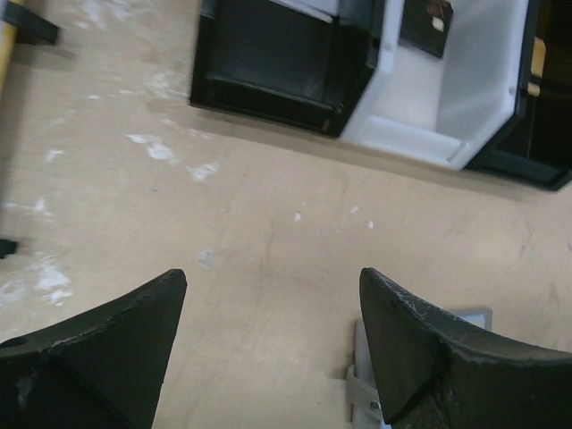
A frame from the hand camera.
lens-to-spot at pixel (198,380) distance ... 281 millimeters.
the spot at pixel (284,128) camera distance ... 298 millimeters.
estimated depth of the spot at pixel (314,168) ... 306 millimeters.
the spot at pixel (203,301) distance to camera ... 281 millimeters.
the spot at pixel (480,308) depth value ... 359 millimeters.
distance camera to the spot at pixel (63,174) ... 252 millimeters.
